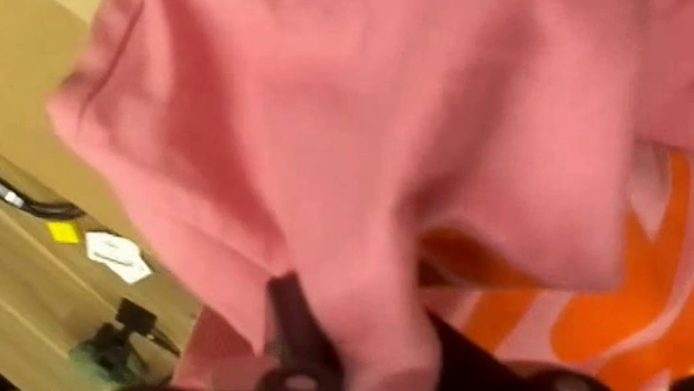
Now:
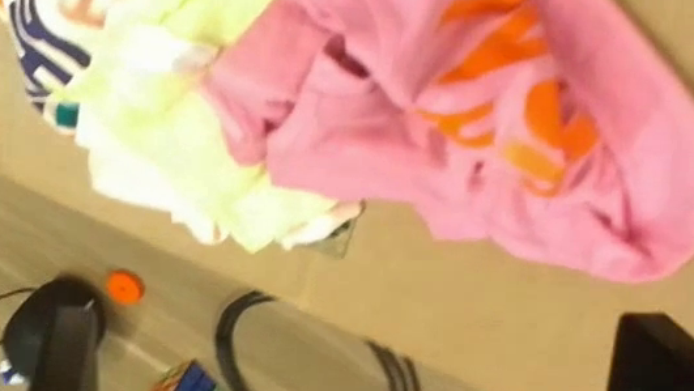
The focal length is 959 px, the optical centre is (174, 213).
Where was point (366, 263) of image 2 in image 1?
out of view
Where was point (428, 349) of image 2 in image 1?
[11, 151]
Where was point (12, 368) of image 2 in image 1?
out of view
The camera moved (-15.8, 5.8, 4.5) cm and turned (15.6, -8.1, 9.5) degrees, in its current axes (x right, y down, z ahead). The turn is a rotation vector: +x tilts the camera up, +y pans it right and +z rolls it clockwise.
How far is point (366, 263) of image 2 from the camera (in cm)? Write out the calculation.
Same point in image 1: out of view, so can't triangulate
Estimated depth ≈ 55.2 cm
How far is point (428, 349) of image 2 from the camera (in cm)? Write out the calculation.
Same point in image 1: (11, 151)
Lens distortion: small
Corrected for the turn = (11, 151) rotated by (-15.6, 8.1, -9.5) degrees = (160, 430)
Disparity in x = 160 - 428 = -268 px
Pixels from centre = 160 - 174 = -14 px
Depth = (focal length · move right - pixels from centre · move ahead) / disparity = (959 · (-15.8) - (-14) · 4.5) / (-268) = (-15152.2 - (-63)) / (-268) = -15089.2 / (-268) = 56.3 cm
